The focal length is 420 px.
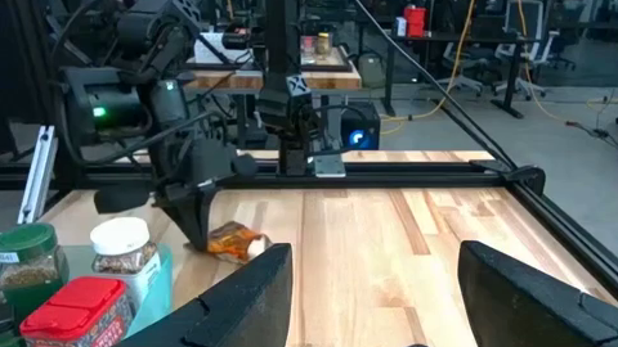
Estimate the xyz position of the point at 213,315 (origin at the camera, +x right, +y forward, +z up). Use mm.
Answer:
(-15, 68, -23)

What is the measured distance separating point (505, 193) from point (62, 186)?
73.5cm

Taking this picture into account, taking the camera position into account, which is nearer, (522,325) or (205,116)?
(522,325)

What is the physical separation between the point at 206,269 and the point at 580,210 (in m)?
2.573

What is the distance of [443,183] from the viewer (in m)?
0.715

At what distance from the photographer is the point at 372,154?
0.853 m

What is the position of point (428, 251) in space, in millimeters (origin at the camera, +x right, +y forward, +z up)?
(157, 536, -103)

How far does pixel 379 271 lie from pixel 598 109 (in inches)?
188.23

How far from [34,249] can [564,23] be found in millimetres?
5162

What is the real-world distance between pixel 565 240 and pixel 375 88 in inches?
176.62

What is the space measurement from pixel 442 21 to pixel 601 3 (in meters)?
1.788

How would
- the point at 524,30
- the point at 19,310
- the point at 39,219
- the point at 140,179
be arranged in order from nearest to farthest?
the point at 19,310, the point at 39,219, the point at 140,179, the point at 524,30

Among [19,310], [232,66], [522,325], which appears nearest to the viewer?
[522,325]

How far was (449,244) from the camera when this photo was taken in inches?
21.70

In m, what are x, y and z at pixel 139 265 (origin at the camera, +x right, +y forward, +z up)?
(-0.148, 0.378, -0.082)

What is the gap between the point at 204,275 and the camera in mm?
499

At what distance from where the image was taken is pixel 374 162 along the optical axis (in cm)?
79.2

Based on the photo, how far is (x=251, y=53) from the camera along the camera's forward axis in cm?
179.1

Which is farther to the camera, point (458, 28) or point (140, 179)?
point (458, 28)

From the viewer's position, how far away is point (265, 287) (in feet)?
0.261

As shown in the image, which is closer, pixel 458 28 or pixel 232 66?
pixel 232 66

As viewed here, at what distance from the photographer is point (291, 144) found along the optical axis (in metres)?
0.694

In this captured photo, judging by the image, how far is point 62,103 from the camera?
17.40 inches
